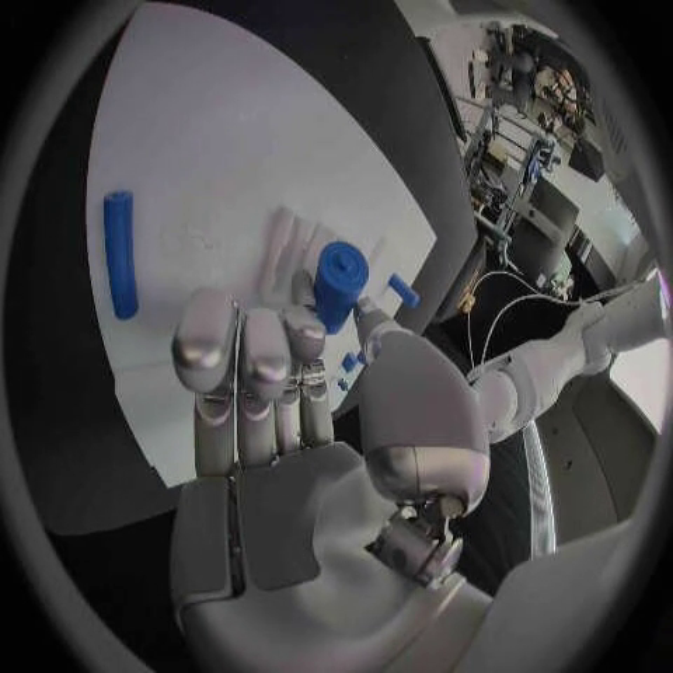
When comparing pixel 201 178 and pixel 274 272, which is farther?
pixel 274 272

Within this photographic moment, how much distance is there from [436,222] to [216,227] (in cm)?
29.6

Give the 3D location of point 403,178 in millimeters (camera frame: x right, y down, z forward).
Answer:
(71, -125, 155)

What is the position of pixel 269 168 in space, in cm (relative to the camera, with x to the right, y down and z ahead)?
(-3.5, -7.6, 8.9)

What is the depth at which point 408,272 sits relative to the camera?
0.28 m

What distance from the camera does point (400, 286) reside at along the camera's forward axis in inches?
8.80

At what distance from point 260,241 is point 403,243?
177 millimetres

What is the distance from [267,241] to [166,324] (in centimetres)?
8.2

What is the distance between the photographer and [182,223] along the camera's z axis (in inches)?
2.96

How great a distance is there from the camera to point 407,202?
7.03 inches

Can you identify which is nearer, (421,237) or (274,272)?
(274,272)

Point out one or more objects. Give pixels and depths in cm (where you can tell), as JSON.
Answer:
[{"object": "small blue peg", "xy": [404, 290], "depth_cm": 22.0}, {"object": "blue rod", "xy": [122, 253]}]

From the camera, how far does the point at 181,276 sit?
89 mm

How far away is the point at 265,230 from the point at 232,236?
0.02 meters

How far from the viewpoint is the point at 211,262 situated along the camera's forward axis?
0.322 feet

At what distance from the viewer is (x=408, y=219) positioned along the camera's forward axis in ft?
0.64

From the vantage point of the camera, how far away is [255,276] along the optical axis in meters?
0.12

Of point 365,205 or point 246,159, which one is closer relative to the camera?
point 246,159
